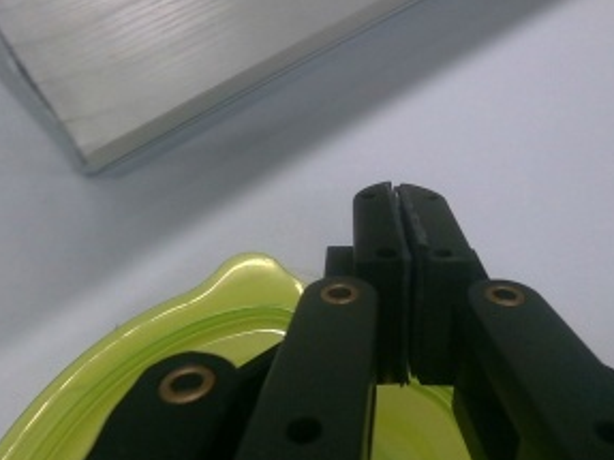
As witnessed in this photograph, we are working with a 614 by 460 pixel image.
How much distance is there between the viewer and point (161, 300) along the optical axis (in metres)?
0.169

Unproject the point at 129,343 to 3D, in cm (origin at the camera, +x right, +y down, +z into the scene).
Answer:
(-5.4, 3.5, 15.1)

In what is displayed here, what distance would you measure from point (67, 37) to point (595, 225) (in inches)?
9.25

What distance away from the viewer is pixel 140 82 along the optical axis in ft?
0.652

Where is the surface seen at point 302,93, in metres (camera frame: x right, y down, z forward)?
(-0.001, -0.060, 0.208)

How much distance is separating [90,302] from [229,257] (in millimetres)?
49

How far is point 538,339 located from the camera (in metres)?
0.064

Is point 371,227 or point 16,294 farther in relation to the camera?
point 16,294

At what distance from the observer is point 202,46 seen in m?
0.207

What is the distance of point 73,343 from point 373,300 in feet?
0.417

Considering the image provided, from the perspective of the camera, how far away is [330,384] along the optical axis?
59mm

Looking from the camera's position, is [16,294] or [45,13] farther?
[45,13]

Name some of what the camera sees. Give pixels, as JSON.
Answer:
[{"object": "yellow-green lid", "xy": [155, 349]}]

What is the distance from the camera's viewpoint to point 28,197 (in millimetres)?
191

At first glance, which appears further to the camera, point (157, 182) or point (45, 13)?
point (45, 13)

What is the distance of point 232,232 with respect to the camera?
17.9 centimetres

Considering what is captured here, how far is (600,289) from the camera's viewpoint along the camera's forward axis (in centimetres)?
16.0

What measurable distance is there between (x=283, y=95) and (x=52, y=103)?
9.1 centimetres
